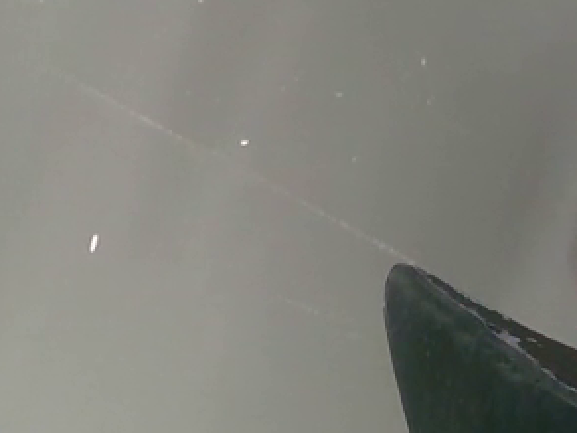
camera-to-point at column 170, row 93 distance (millimetres): 342
shallower of the point at column 105, row 432 and the point at column 576, row 105: point at column 576, row 105
camera-to-point at column 151, row 186 distance (millimetres): 348
the point at column 508, row 202 z-depth (millimetres): 297
estimated depth of the point at column 346, row 18 (millimetres): 313
dist the point at column 508, row 202 to the point at column 392, row 46 (millimetres): 73
the point at column 392, row 46 depth (from camera) (millimetres): 308
